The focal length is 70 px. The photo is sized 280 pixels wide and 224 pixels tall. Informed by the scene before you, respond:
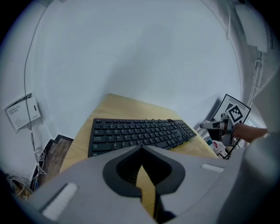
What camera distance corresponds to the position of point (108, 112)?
0.815 feet

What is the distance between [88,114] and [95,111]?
1.018ft

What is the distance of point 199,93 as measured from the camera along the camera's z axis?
515 millimetres

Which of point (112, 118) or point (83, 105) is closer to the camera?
point (112, 118)

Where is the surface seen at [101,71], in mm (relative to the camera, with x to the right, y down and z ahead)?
(-214, -227, 320)

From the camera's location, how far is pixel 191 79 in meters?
0.43

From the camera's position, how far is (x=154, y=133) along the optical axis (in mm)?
189

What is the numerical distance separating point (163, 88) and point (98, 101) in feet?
1.49

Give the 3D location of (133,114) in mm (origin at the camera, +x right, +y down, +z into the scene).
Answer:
(-28, 10, 292)

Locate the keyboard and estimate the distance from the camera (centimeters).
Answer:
(141, 131), 17.9 centimeters

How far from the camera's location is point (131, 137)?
0.509 ft

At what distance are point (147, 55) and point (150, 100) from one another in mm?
289

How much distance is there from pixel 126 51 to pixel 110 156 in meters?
0.44

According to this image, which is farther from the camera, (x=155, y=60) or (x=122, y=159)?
(x=155, y=60)

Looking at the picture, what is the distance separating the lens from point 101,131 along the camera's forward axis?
14.3 cm

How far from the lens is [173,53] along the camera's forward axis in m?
0.33

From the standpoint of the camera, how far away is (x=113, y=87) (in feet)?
1.25
